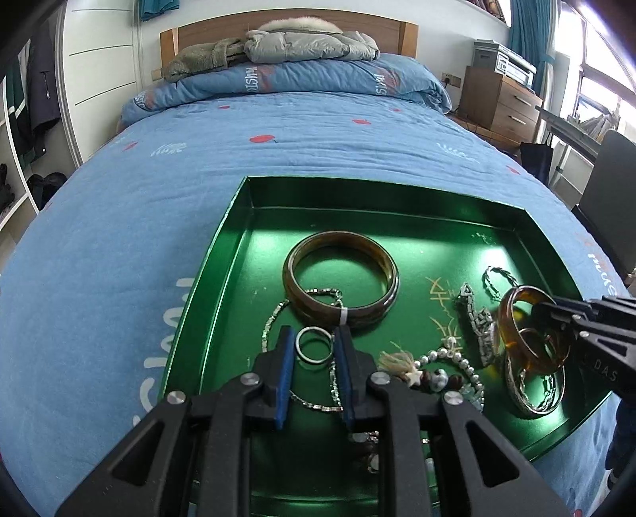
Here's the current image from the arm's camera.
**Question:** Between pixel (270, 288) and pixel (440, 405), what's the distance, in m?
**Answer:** 0.120m

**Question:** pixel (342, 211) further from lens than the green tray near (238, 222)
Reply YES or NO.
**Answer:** YES

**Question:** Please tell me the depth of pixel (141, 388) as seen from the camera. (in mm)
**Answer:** 102mm

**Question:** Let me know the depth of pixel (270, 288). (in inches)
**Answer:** 6.1in

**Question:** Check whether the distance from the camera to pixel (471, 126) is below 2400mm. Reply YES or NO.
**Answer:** YES

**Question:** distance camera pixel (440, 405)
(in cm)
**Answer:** 6.0cm

